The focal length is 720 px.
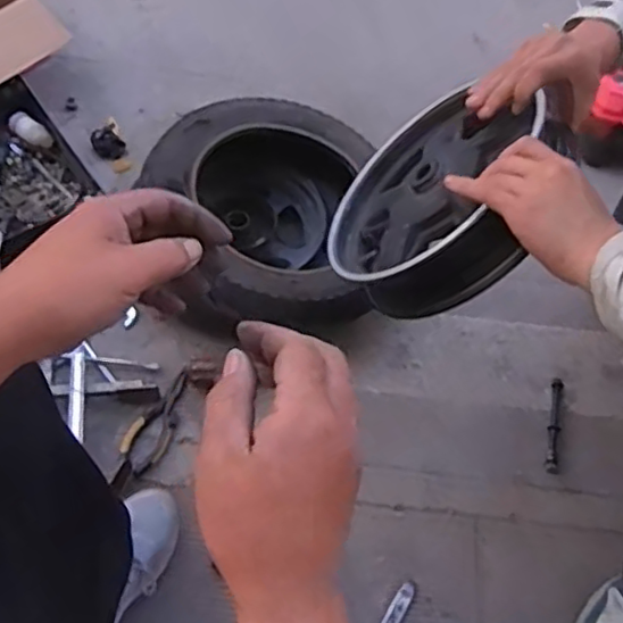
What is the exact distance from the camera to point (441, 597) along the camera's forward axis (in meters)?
0.859

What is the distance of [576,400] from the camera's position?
101.5cm

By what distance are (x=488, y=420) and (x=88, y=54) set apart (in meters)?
1.032

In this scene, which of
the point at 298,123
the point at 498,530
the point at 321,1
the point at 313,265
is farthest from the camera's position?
the point at 321,1

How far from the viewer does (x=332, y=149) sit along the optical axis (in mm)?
1153

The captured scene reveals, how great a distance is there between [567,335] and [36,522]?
82.2cm

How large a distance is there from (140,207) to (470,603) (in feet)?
2.199

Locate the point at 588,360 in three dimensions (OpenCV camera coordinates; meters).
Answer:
(0.417, 0.077, 1.068)

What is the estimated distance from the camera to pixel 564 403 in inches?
39.91

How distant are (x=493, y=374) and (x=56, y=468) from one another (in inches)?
27.22

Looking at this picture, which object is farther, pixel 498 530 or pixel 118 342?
pixel 118 342

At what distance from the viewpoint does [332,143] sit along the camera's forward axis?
115.4 centimetres

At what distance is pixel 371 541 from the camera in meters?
0.906

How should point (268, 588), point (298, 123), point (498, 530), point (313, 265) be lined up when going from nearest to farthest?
1. point (268, 588)
2. point (498, 530)
3. point (313, 265)
4. point (298, 123)

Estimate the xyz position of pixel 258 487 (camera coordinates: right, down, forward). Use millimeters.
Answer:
(-23, 77, 307)

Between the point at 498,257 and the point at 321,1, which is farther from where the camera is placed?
the point at 321,1

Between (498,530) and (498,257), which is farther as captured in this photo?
(498,530)

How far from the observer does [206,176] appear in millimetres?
1093

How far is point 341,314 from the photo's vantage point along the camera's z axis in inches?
40.07

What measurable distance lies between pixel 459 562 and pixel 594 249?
0.490m

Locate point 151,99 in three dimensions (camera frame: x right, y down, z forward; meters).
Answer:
(-0.289, -0.380, 1.354)

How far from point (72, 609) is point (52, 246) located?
0.389m

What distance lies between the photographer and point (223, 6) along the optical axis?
61.18 inches
